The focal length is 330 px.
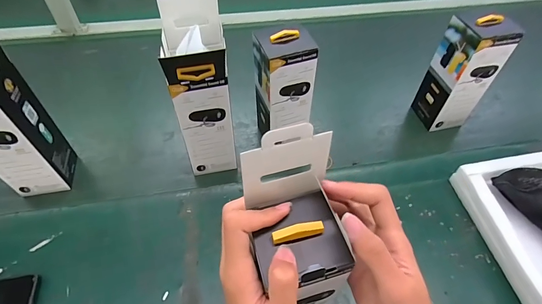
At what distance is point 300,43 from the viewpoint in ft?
1.541

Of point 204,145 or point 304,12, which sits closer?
point 204,145

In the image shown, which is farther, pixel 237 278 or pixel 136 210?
pixel 136 210

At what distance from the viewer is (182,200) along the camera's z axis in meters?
0.518

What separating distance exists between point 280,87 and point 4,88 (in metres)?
0.359

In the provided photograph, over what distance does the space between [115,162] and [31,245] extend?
181mm

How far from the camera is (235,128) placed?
25.13 inches

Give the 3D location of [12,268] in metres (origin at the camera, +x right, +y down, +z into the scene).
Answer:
(-0.353, 0.159, 0.448)

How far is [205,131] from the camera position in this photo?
486 millimetres

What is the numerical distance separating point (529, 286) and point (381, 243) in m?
0.308

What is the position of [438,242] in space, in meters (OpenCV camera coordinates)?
(0.248, 0.135, 0.484)

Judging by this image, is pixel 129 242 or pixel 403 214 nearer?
pixel 129 242

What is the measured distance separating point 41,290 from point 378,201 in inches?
17.40

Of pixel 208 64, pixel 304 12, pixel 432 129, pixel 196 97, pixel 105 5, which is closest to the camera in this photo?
pixel 208 64

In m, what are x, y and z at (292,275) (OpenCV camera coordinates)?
(0.015, 0.087, 0.230)

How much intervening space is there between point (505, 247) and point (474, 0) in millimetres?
920

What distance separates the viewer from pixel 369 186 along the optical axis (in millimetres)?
279

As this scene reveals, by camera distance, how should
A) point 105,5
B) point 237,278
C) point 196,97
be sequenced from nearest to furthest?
point 237,278
point 196,97
point 105,5

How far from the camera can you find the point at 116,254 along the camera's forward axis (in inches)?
17.87

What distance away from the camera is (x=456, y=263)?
464mm

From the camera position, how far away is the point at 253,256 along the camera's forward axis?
0.865ft

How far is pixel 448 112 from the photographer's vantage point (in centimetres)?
59.8

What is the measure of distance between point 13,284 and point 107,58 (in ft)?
1.807
